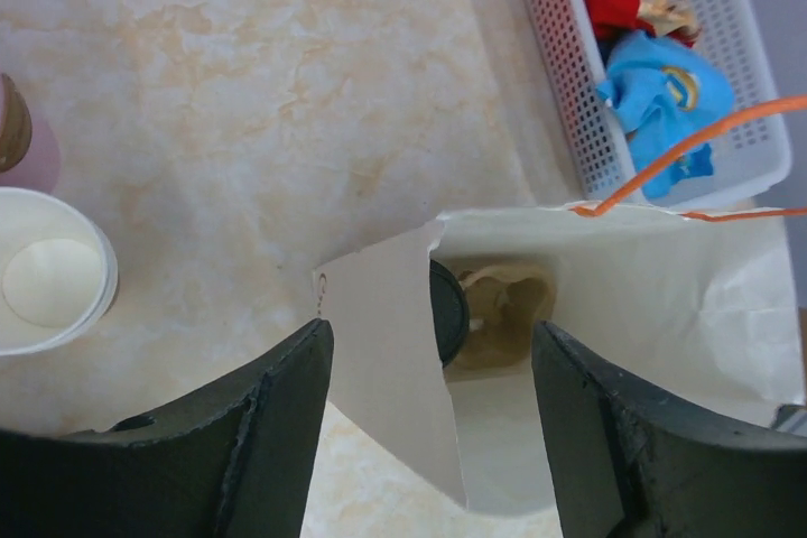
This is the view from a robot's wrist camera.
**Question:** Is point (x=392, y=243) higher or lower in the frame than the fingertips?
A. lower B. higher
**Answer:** B

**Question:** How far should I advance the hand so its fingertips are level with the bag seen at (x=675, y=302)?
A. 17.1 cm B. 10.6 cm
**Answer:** B

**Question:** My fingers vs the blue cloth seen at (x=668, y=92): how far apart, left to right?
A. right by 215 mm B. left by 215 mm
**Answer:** A

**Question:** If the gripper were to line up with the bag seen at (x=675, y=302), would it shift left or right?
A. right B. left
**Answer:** A

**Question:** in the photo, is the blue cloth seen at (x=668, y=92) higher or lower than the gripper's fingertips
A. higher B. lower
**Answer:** A

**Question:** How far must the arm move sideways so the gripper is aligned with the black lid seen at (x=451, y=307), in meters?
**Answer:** Right by 0.014 m.

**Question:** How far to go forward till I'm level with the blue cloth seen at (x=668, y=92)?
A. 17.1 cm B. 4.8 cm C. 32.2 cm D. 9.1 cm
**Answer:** C

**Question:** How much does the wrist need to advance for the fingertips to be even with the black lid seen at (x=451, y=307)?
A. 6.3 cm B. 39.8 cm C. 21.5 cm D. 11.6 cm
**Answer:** D

